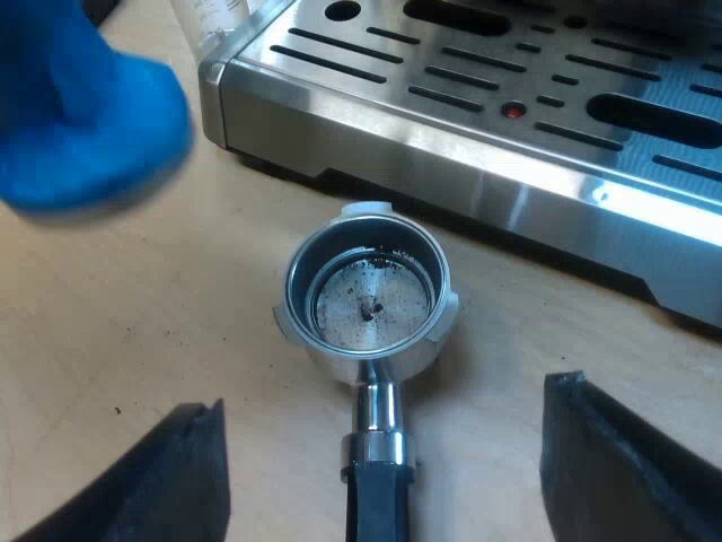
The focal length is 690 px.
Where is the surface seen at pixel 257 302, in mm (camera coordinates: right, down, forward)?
(-53, 9, 323)

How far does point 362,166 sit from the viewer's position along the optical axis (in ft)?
1.052

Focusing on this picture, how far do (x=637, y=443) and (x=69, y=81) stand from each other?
130 millimetres

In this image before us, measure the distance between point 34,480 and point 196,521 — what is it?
0.215 meters

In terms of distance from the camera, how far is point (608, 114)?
29.8 cm

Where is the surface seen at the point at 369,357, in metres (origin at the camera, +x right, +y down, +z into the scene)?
(-0.001, 0.024, 0.229)

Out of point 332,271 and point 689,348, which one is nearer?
point 332,271

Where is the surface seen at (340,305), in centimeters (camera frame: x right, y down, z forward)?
(-1.2, 0.8, 25.9)

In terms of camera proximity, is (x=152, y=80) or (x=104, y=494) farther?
(x=152, y=80)

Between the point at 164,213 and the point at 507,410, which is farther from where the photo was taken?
the point at 164,213

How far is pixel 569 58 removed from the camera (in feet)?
1.036

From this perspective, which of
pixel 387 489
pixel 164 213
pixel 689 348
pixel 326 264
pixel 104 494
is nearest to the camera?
pixel 104 494

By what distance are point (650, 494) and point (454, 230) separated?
0.857 feet

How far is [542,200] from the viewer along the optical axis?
0.279 metres

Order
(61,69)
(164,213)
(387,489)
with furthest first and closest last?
(164,213)
(387,489)
(61,69)

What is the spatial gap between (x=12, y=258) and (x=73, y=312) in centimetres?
5.6

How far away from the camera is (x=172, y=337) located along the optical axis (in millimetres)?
316

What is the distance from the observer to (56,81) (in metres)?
0.145

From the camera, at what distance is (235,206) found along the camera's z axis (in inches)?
14.25

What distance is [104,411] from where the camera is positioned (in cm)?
29.8

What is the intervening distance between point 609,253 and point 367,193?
129 mm

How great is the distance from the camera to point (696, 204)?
25.5 cm
